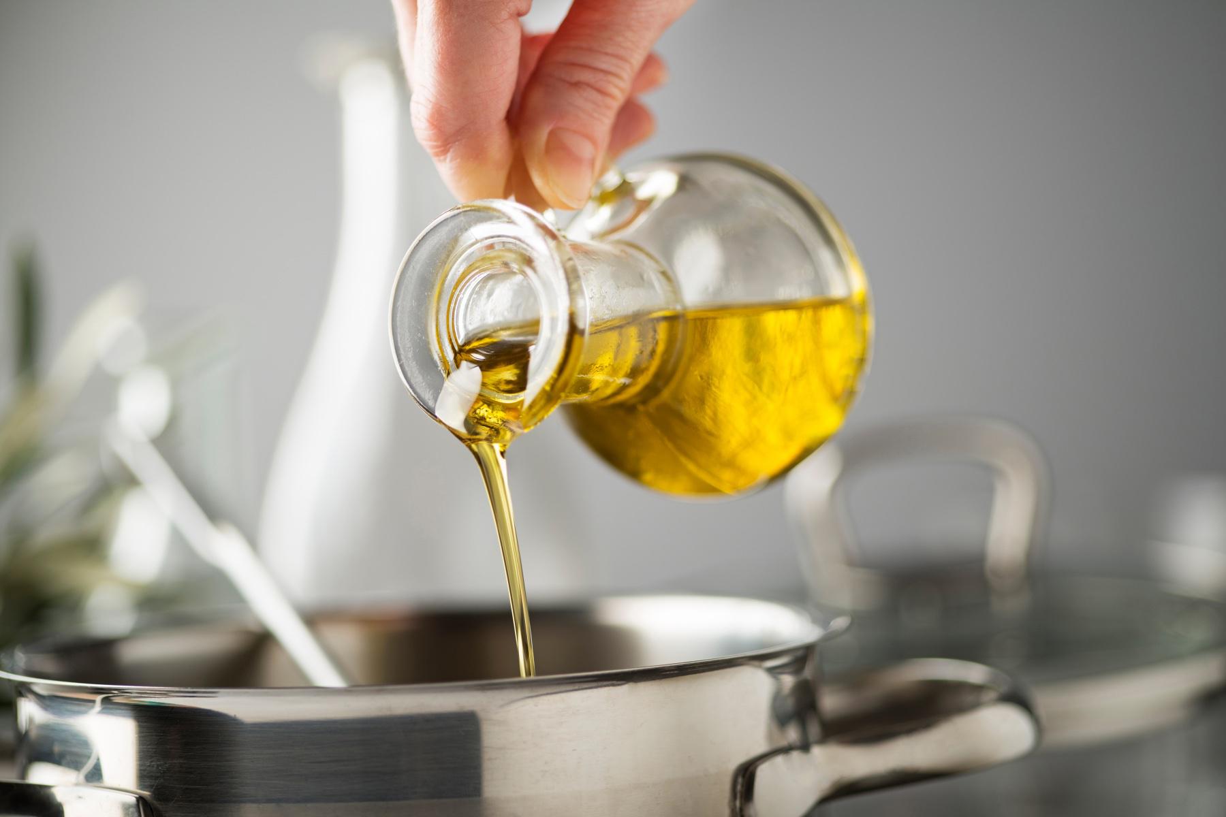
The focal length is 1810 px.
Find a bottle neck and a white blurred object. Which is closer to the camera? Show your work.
Bottle neck: pixel (519, 318), depth ≈ 39.0 cm
White blurred object: pixel (366, 420), depth ≈ 67.9 cm
Comparison: 39.0 < 67.9
Answer: bottle neck
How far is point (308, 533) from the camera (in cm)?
66.6
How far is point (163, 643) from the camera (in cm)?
43.7
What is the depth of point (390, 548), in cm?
65.9
